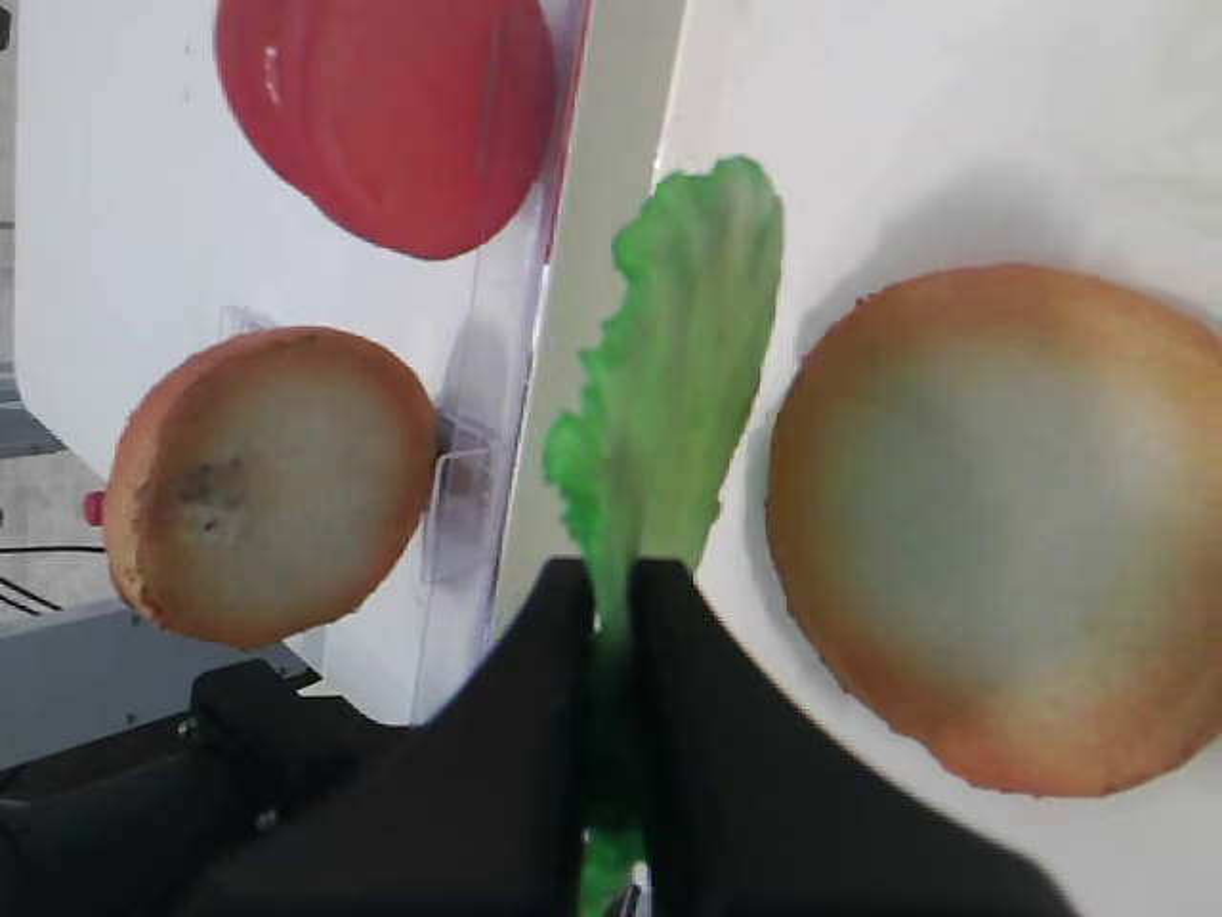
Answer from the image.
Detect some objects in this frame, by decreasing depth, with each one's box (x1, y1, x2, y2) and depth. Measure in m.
- brown bread bun: [105, 327, 437, 648]; 0.253 m
- red tomato slice: [216, 0, 558, 260]; 0.215 m
- brown bread bun: [768, 266, 1222, 797]; 0.169 m

